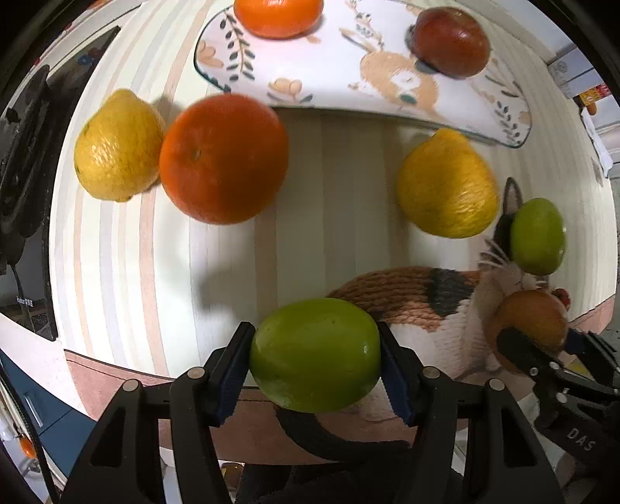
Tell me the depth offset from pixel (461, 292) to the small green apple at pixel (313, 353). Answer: That's about -5.7cm.
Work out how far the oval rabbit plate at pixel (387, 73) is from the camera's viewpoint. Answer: Roughly 12.3cm from the viewpoint.
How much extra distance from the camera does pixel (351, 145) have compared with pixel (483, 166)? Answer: About 4.9cm.
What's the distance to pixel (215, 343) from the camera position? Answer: It's roughly 13.1cm from the lens.
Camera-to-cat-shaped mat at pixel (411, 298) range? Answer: That's 13.8cm.
